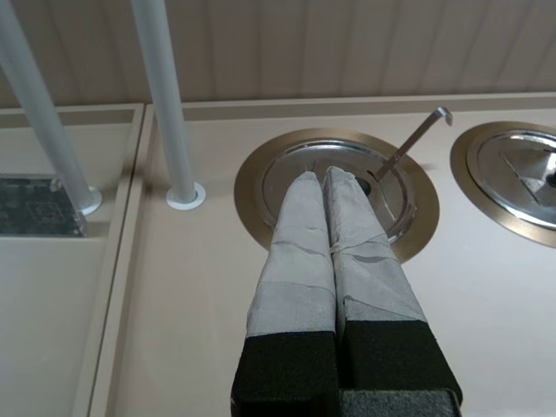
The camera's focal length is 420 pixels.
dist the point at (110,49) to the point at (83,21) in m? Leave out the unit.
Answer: 0.053
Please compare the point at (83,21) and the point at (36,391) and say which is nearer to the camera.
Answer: point at (36,391)
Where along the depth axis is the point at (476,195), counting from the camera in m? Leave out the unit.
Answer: 0.627
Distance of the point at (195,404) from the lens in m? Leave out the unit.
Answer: 0.425
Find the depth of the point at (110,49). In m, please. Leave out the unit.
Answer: 0.668
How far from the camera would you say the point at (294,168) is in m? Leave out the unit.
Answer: 0.656
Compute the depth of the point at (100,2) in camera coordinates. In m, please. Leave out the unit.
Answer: 0.615
